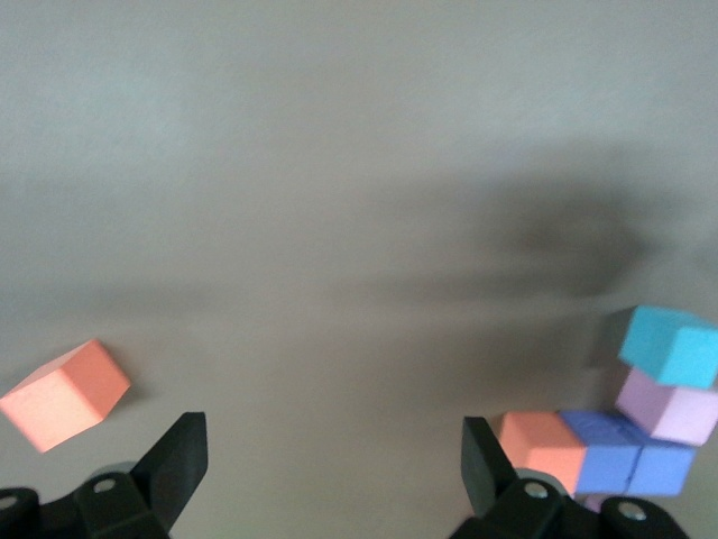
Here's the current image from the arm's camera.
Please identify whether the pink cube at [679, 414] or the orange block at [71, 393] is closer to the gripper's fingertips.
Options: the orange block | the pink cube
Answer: the orange block
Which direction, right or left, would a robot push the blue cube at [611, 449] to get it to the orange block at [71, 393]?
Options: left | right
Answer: left
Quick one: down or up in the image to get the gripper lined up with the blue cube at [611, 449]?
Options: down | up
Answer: down
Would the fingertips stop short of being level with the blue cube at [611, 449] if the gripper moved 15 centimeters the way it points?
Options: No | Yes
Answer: Yes
